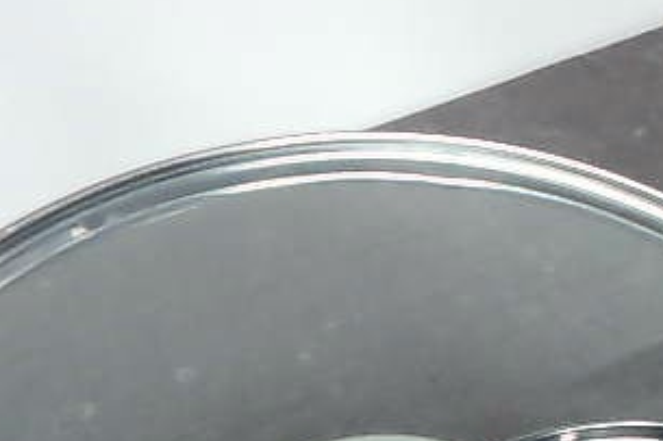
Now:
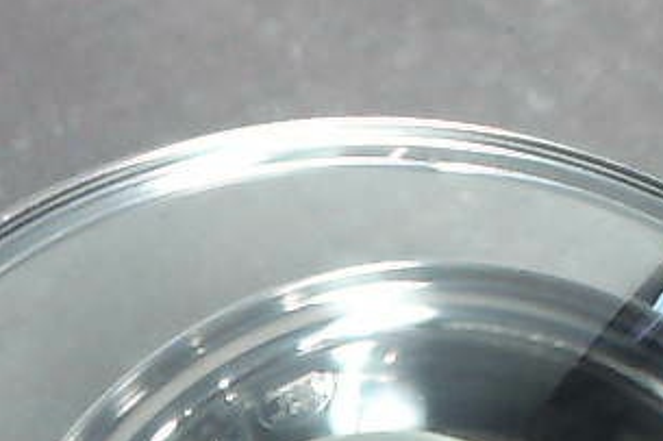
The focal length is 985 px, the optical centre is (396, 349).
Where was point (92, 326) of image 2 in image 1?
out of view
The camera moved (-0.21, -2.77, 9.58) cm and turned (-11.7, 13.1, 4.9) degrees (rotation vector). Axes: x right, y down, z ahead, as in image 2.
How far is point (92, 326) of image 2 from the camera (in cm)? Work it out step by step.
Same point in image 1: out of view, so can't triangulate
Estimated depth ≈ 39.6 cm
